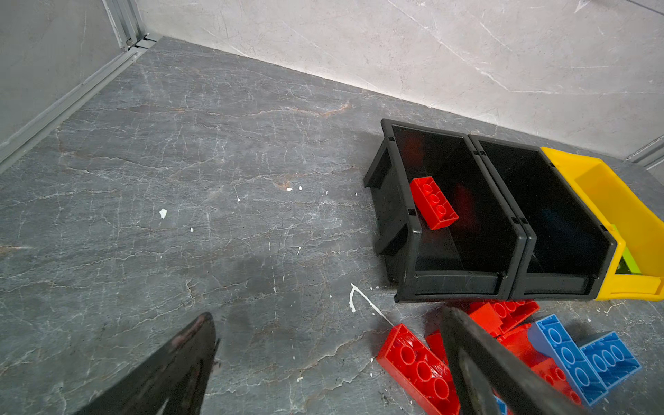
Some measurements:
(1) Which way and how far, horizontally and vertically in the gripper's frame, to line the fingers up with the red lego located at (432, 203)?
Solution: 12.6 centimetres to the right and 4.5 centimetres down.
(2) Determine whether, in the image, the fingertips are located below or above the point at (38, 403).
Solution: Above.
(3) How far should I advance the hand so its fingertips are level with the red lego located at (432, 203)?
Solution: Approximately 18.7 centimetres.
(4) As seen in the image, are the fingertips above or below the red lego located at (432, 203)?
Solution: Below.
